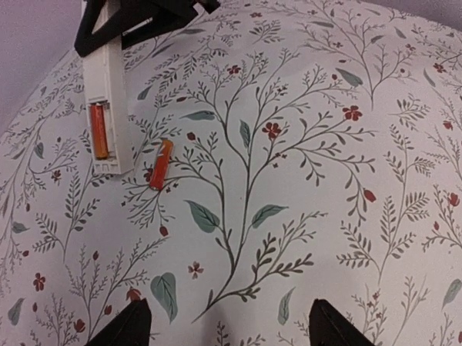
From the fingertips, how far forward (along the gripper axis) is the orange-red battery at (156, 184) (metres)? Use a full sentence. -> The forward offset of the orange-red battery at (156, 184) from the gripper's fingertips along the gripper's pointing direction is 0.121 metres.
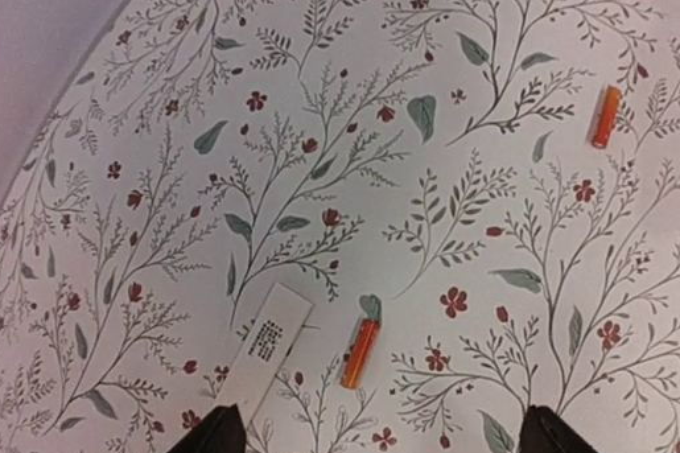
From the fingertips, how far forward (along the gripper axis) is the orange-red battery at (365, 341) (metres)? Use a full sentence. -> The forward offset of the orange-red battery at (365, 341) from the gripper's fingertips along the gripper's pointing direction is 0.135 metres.
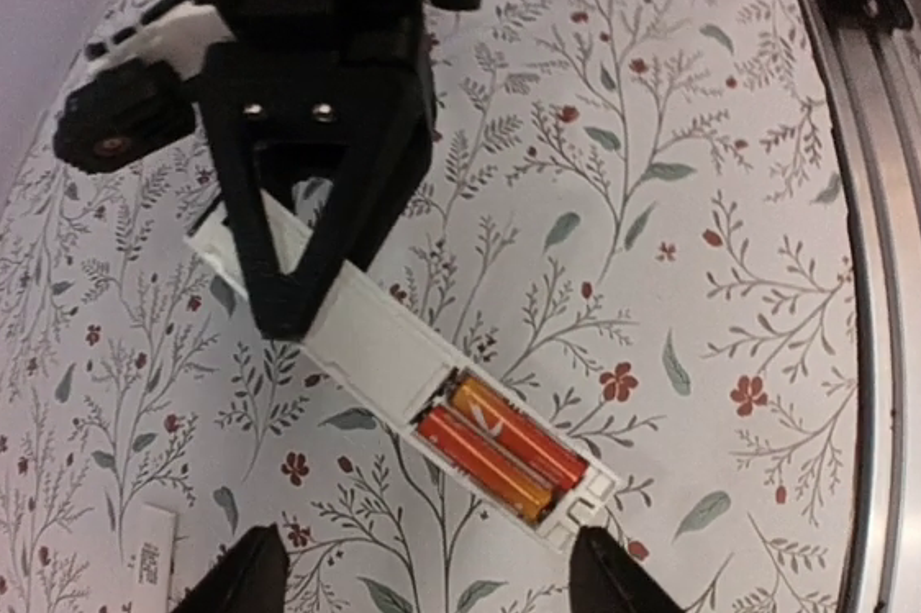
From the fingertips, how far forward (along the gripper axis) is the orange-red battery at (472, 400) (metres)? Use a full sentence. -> The forward offset of the orange-red battery at (472, 400) from the gripper's fingertips along the gripper's pointing direction is 0.059 metres.
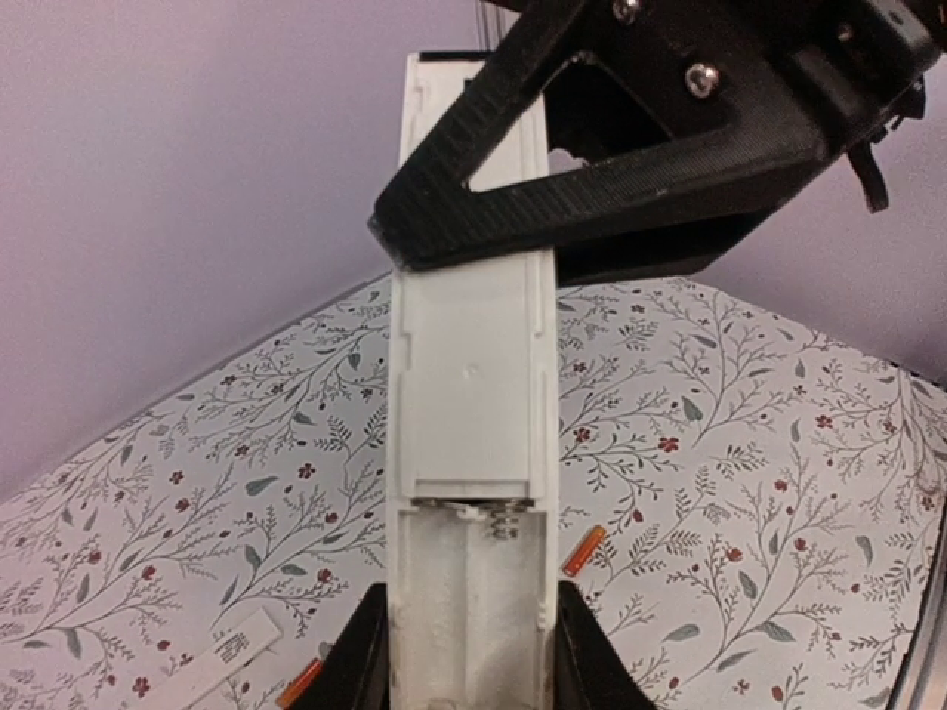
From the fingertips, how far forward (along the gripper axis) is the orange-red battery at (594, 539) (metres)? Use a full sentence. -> The forward offset of the orange-red battery at (594, 539) from the gripper's fingertips along the gripper's pointing direction is 0.183 metres.
